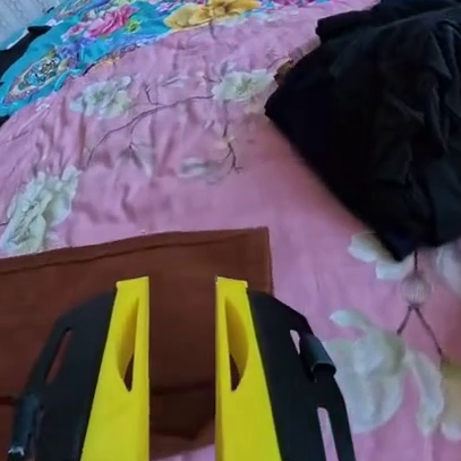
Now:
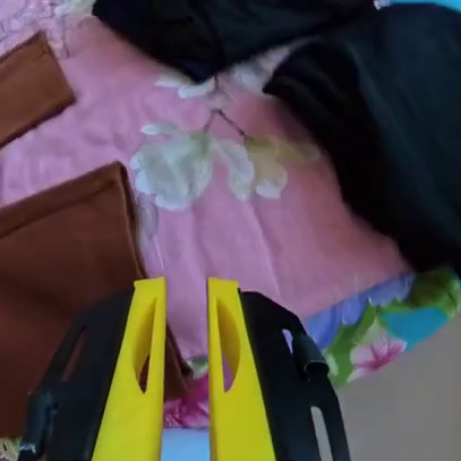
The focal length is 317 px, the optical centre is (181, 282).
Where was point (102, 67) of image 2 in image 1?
[281, 199]
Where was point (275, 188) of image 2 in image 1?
[459, 429]
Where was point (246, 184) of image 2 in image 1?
[432, 417]
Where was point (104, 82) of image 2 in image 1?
[285, 223]
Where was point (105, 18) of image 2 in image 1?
[283, 126]
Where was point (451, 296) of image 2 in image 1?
out of view
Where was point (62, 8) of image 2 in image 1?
[221, 89]
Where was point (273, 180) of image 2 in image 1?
[459, 419]
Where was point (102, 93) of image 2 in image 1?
[284, 240]
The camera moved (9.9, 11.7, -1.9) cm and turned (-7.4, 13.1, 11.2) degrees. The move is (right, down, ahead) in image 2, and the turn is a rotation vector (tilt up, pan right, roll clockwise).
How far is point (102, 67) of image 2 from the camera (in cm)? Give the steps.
In image 1: (281, 199)
Lens distortion: too large to triangulate
Estimated depth ≈ 30.9 cm
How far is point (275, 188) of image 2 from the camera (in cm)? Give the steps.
In image 1: (459, 429)
Lens distortion: too large to triangulate
Estimated depth ≈ 23.6 cm
